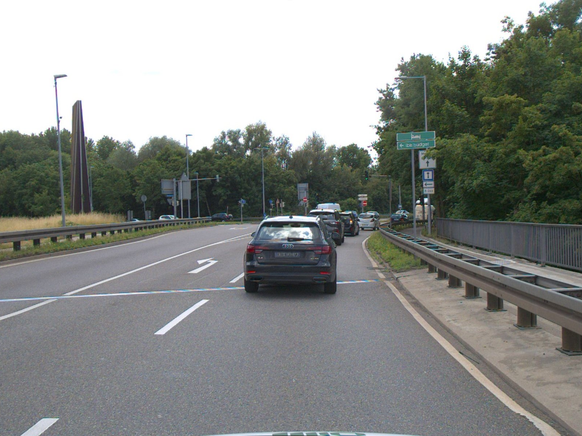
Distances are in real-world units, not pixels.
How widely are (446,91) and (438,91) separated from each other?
58 cm

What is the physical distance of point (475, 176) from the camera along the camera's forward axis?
24.7m

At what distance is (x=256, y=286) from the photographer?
11.1 metres

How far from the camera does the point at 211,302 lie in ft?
33.0

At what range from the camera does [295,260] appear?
1032 centimetres

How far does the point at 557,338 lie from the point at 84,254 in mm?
17289

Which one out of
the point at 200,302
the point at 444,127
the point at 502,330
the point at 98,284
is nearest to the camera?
the point at 502,330

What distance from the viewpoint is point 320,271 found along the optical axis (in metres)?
10.3

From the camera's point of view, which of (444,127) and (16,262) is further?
(444,127)

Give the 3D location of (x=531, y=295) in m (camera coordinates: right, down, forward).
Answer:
(2.64, 0.82, 6.48)

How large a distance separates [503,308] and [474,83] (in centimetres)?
2446

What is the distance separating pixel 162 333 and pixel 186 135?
50499mm

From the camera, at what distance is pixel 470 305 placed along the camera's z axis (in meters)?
9.10

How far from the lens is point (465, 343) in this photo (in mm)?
6857

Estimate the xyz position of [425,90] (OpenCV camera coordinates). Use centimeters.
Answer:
(747, -676, 3255)

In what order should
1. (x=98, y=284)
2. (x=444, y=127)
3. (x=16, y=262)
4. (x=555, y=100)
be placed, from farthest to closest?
(x=444, y=127) → (x=555, y=100) → (x=16, y=262) → (x=98, y=284)

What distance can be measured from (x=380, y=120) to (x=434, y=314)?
4061cm

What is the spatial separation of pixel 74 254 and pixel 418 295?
13769 millimetres

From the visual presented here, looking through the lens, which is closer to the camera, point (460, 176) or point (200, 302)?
point (200, 302)

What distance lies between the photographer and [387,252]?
67.8 feet

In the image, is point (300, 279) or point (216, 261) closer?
point (300, 279)

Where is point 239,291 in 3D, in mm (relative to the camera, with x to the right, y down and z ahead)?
(-993, 1347, 11266)

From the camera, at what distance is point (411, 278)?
13.2 meters
